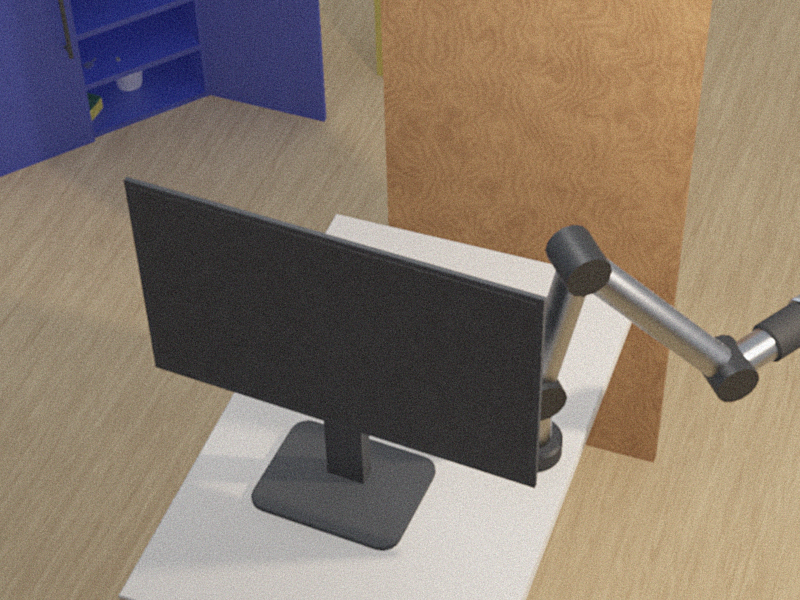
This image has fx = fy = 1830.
How far away does the monitor @ column 342, row 357 sit from the point where this was shot? [m] Round it.
Answer: 2.3 m
From the viewpoint of this shot, is the surface at column 406, row 362 under 4.8 m away? Yes or no?
Answer: yes
Find the distance between the surface at column 239, row 516 and the camera. [m] Round it.
Answer: 2.5 m
